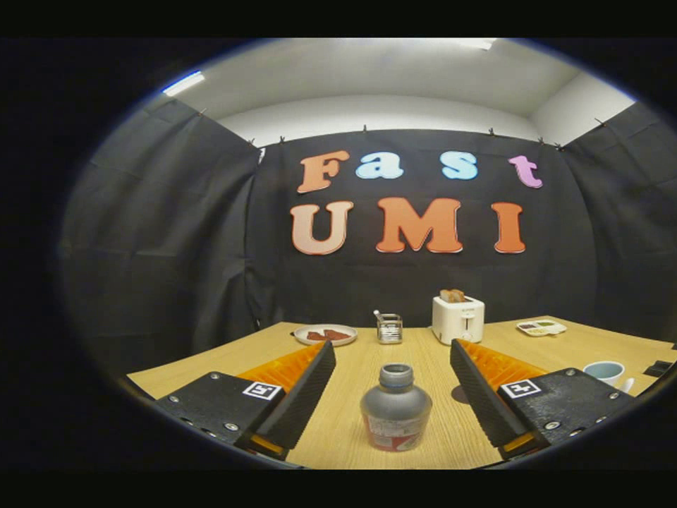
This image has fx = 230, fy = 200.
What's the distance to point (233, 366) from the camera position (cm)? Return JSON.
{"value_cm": 47}
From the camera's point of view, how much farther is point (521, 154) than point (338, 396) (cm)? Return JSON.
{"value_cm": 39}
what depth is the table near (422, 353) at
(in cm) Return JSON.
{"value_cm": 54}
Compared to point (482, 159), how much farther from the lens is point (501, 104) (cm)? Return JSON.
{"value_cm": 46}
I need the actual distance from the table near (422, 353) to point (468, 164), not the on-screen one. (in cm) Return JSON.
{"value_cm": 89}
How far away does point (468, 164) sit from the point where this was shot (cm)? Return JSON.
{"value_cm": 83}
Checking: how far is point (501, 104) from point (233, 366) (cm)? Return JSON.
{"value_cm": 268}
